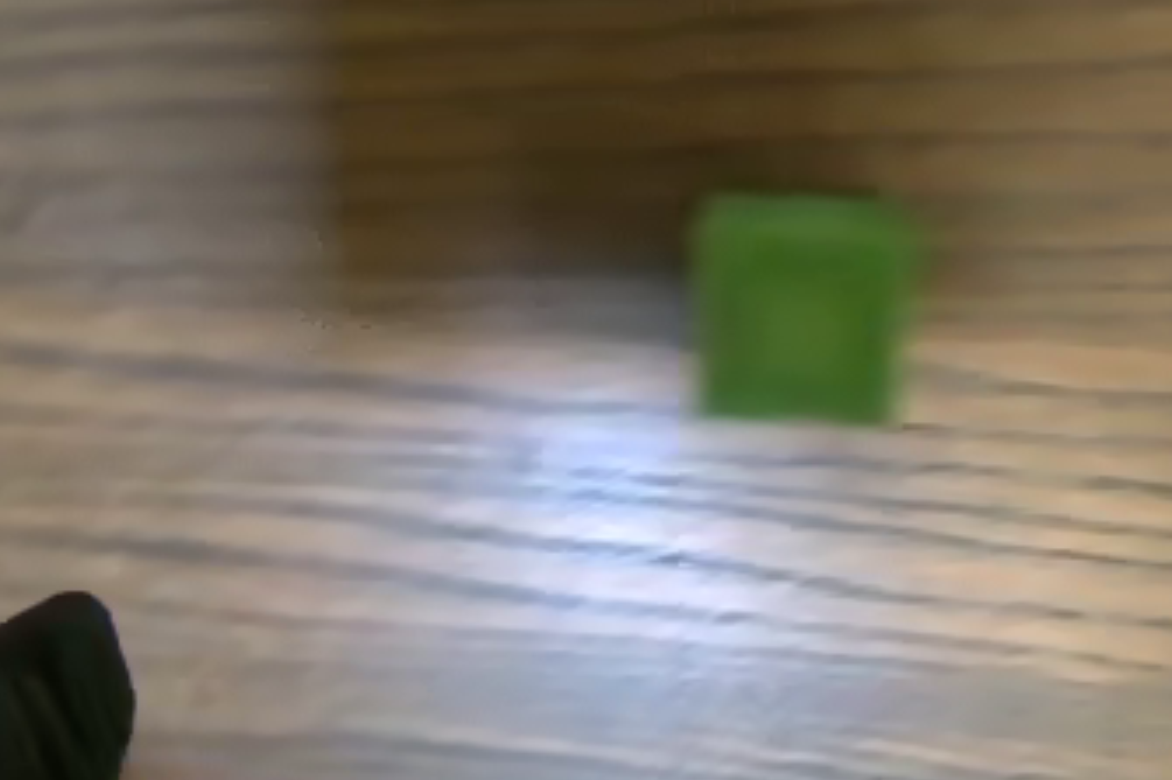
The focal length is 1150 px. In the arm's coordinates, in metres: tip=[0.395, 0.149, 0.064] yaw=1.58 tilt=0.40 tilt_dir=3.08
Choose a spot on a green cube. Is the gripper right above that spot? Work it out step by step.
Green cube: pixel (802, 309)
Where the gripper would land: (706, 400)
Offset right in the picture ≈ 0.013 m
Offset up in the picture ≈ 0.019 m
Picture right, in the arm's axes = (cos(yaw), sin(yaw)) = (cos(1.58), sin(1.58)) = (-0.009, 1.000)
Picture up, in the arm's axes = (-sin(yaw), cos(yaw)) = (-1.000, -0.009)
Move = offset right · picture right + offset up · picture up = 0.013 · (-0.009, 1.000) + 0.019 · (-1.000, -0.009) = (-0.019, 0.013) m
Target = tip + move = (0.395, 0.149) + (-0.019, 0.013) = (0.376, 0.162) m
Distance to move = √((-0.019)² + 0.013²) = 0.023 m
Lined up (within 0.02 m)? 0.023 ≥ 0.02, so no
